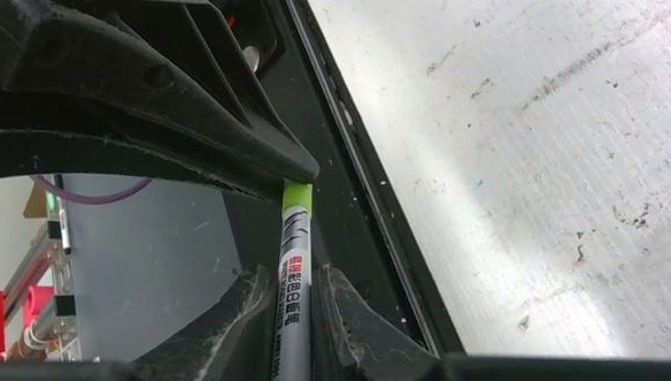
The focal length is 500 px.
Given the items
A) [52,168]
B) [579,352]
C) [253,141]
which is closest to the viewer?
[52,168]

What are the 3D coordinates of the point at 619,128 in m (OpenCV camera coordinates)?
(0.130, -0.028, 0.238)

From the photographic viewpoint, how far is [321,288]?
118 mm

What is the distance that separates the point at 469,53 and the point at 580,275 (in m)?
0.138

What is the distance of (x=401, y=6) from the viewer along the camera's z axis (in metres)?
0.337

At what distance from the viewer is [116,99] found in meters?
0.138

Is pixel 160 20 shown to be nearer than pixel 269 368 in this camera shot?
No

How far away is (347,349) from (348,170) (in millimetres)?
272

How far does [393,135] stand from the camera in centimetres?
32.8

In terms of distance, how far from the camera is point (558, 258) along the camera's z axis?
248 mm

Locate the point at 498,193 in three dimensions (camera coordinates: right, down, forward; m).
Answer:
(0.087, 0.002, 0.274)

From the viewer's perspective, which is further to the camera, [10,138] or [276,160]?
[276,160]

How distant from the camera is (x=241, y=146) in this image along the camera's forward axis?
0.172 m

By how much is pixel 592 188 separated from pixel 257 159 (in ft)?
0.531

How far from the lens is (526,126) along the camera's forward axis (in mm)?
268

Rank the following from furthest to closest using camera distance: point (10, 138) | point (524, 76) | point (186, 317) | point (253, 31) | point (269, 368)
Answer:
point (186, 317) → point (253, 31) → point (524, 76) → point (10, 138) → point (269, 368)

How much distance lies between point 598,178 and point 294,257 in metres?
0.162

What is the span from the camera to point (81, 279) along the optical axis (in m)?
0.677

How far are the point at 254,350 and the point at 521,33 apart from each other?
247mm

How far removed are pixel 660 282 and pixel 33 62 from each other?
0.798ft

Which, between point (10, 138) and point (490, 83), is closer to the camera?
point (10, 138)

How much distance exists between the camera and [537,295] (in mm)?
252

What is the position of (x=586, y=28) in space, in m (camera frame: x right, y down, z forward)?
(0.122, -0.079, 0.254)
